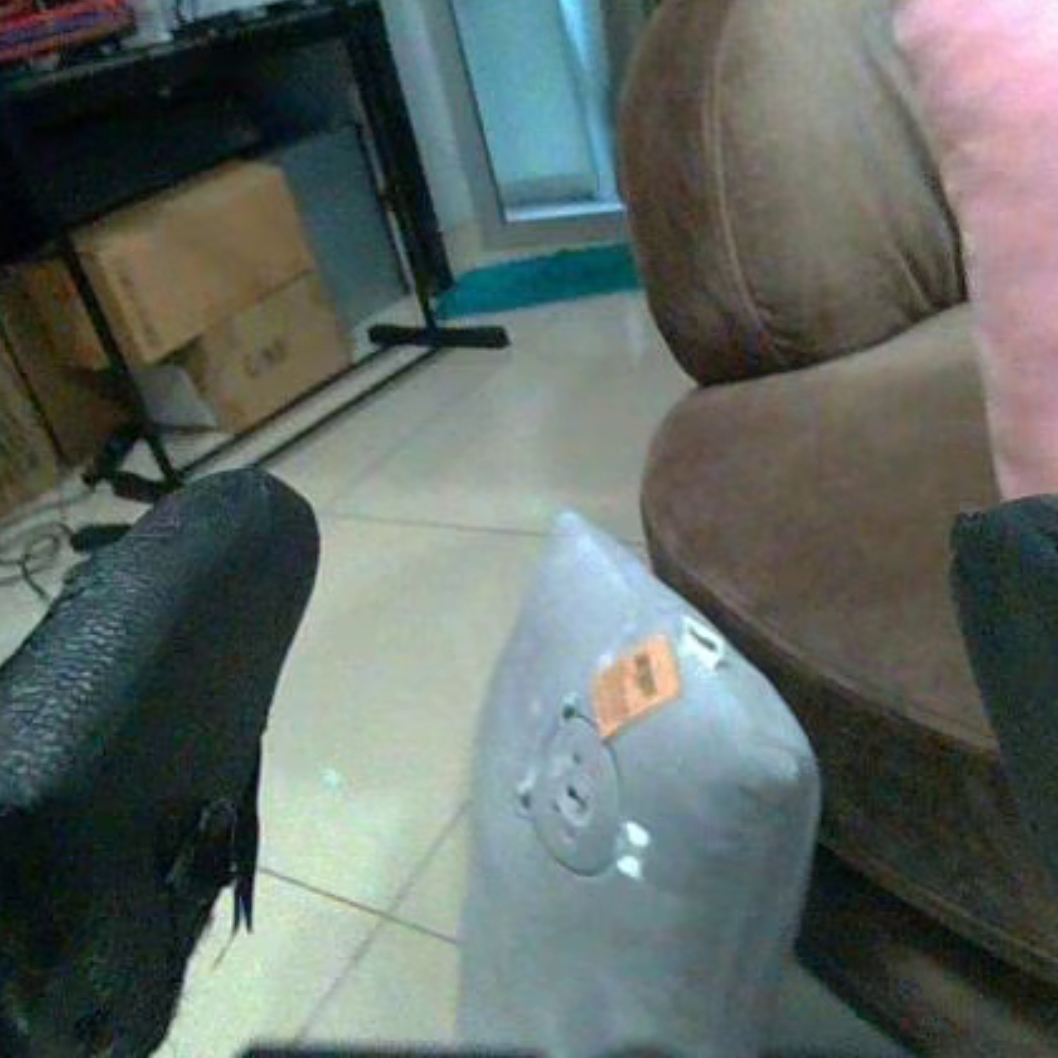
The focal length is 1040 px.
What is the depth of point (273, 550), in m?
0.088
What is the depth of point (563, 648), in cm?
55.8
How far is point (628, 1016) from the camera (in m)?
0.494
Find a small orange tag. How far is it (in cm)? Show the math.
Pixel: (641, 681)
Endpoints: (595, 708), (675, 660)
Size in the image = sqrt((675 - 595)**2 + (708 - 660)**2) = 93 px
Actual size ~ 4.6 cm
Distance from the camera = focal length * actual size / size in the image = 1040 * 4.6 / 93 = 51.4 cm
